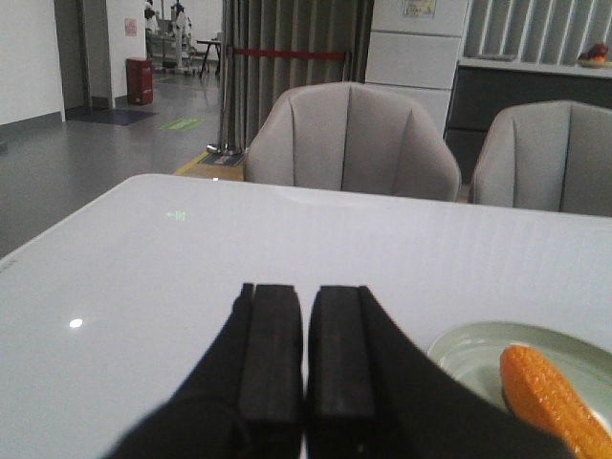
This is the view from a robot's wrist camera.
Which one's further back, pixel (409, 430) or pixel (151, 313)? Answer: Pixel (151, 313) is further.
Range to pixel (316, 421)? Answer: Around 77 millimetres.
If you stretched a string from pixel (151, 313) straight to pixel (409, 430), how long would it be? Answer: I get 445 millimetres.
I'm checking: pixel (502, 142) further than 590 millimetres from the camera? Answer: yes
Could you estimate how far pixel (311, 152) is from the camera? Answer: About 1128 millimetres.
Depth check: which is nearer the camera, pixel (204, 251) or pixel (127, 444)? Answer: The nearer one is pixel (127, 444).
Give me the direct distance from pixel (204, 251) to pixel (502, 142). Answer: My estimate is 796 millimetres.
